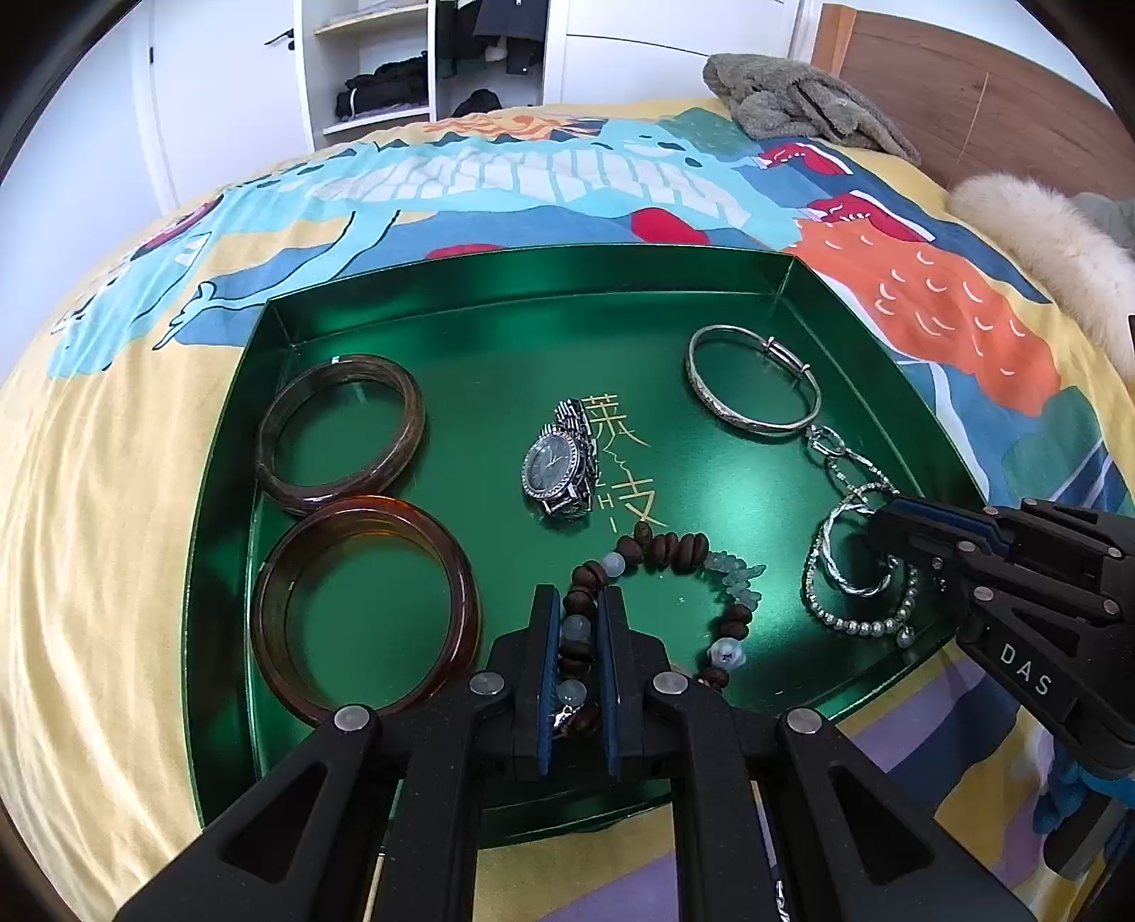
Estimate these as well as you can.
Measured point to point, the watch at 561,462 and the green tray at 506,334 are 9 centimeters apart.
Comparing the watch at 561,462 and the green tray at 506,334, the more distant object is the green tray.
